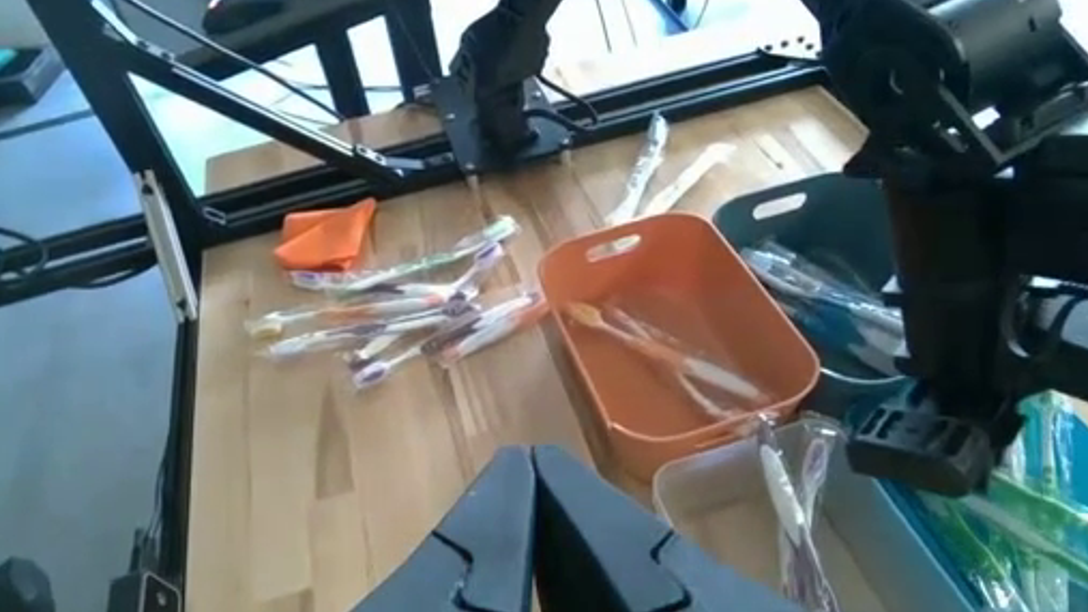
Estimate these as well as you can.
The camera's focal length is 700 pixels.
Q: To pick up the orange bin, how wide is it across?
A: 15.2 cm
